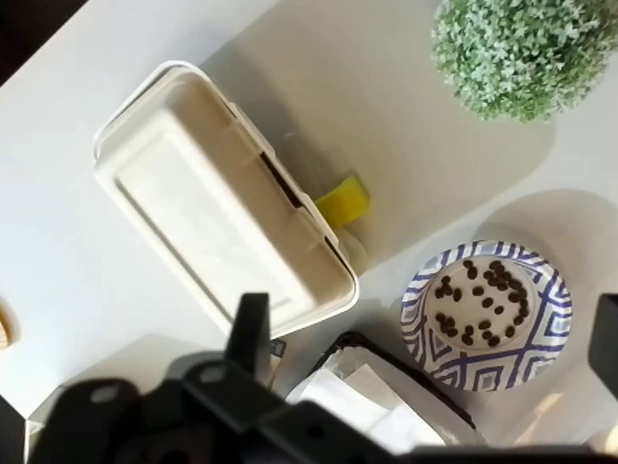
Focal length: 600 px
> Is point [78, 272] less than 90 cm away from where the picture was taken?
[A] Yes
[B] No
A
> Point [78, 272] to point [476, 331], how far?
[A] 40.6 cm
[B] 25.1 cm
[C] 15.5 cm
A
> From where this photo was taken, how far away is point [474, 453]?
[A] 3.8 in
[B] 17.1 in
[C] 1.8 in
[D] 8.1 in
A
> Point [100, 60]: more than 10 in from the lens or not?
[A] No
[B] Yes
B
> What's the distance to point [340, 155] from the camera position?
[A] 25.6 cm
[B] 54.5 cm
B
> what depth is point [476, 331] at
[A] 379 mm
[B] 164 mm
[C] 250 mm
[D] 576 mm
D
